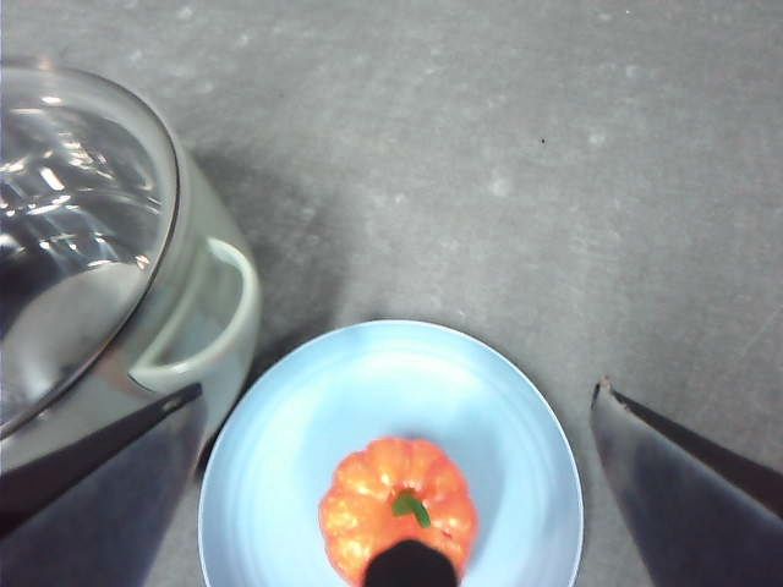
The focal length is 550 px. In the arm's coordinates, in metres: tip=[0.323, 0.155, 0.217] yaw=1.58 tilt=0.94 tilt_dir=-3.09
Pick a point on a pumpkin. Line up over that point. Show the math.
Pumpkin: pixel (397, 509)
Where the gripper would land: (412, 515)
Error right in the image ≈ -0.007 m
Error up in the image ≈ 0.003 m
Image right, in the arm's axes = (cos(yaw), sin(yaw)) = (cos(1.58), sin(1.58)) = (-0.009, 1.000)
Image up, in the arm's axes = (-sin(yaw), cos(yaw)) = (-1.000, -0.009)
Move = error right × image right + error up × image up = -0.007 × (-0.009, 1.000) + 0.003 × (-1.000, -0.009) = (-0.003, -0.007) m
New position = tip + move = (0.323, 0.155) + (-0.003, -0.007) = (0.320, 0.148) m
Length of the move = √((-0.003)² + (-0.007)²) = 0.008 m
Lined up to begin with (within 0.02 m)? 0.008 < 0.02, so yes
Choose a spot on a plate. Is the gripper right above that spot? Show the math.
Plate: pixel (502, 404)
Where the gripper would land: (412, 515)
Error right in the image ≈ 0.053 m
Error up in the image ≈ 0.073 m
Image right, in the arm's axes = (cos(yaw), sin(yaw)) = (cos(1.58), sin(1.58)) = (-0.009, 1.000)
Image up, in the arm's axes = (-sin(yaw), cos(yaw)) = (-1.000, -0.009)
Move = error right × image right + error up × image up = 0.053 × (-0.009, 1.000) + 0.073 × (-1.000, -0.009) = (-0.073, 0.052) m
New position = tip + move = (0.323, 0.155) + (-0.073, 0.052) = (0.250, 0.207) m
Length of the move = √((-0.073)² + 0.052²) = 0.090 m
Lined up (within 0.02 m)? 0.090 ≥ 0.02, so no
